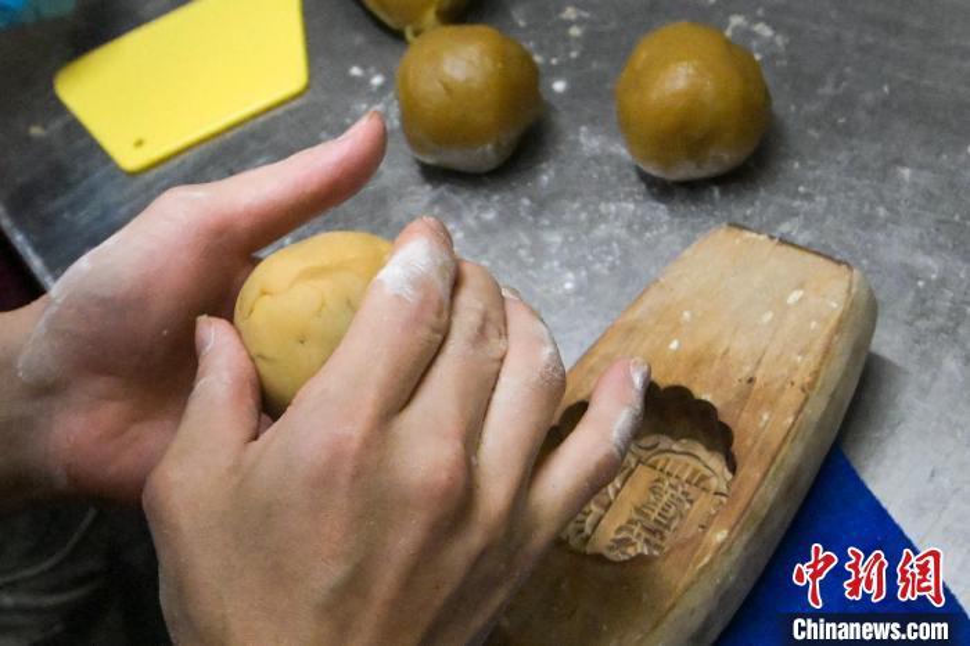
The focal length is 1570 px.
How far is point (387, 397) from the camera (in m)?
0.361
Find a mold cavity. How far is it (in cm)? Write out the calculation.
Position in the image: (657, 478)
Edge pixels: (599, 553), (714, 408)
Apparent size = sqrt((714 - 599)**2 + (553 - 408)**2) = 185 px
True size ~ 5.5 cm
Distance from the camera = focal length * true size / apparent size = 1570 * 5.5 / 185 = 46.7 cm
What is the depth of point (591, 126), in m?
0.578
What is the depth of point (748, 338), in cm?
46.9
